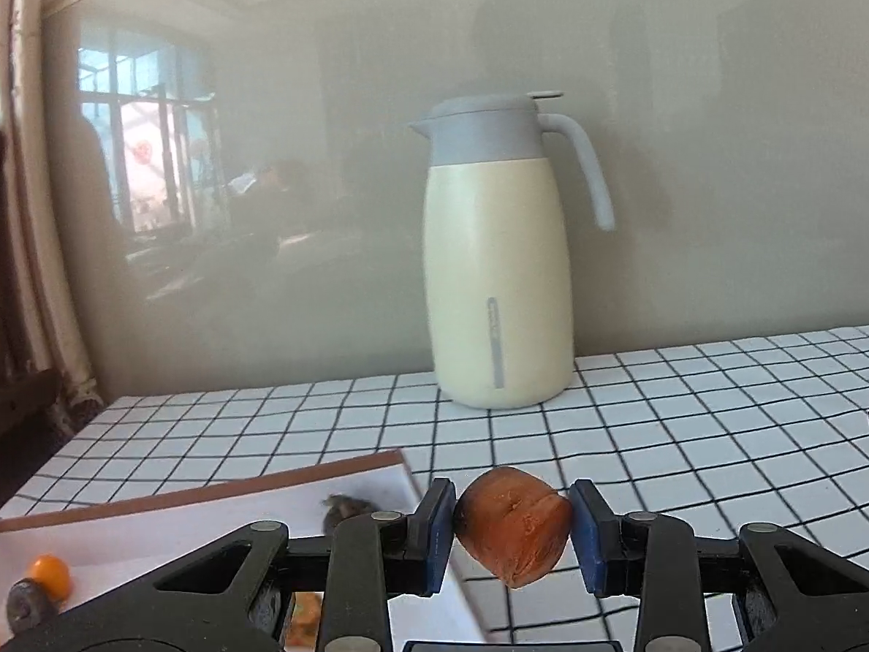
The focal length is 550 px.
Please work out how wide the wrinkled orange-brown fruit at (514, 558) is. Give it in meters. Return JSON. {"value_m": 0.030}
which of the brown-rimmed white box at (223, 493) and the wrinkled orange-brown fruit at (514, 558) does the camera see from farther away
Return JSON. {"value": "brown-rimmed white box"}
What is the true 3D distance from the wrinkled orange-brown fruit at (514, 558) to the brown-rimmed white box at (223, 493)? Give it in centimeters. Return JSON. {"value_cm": 26.2}
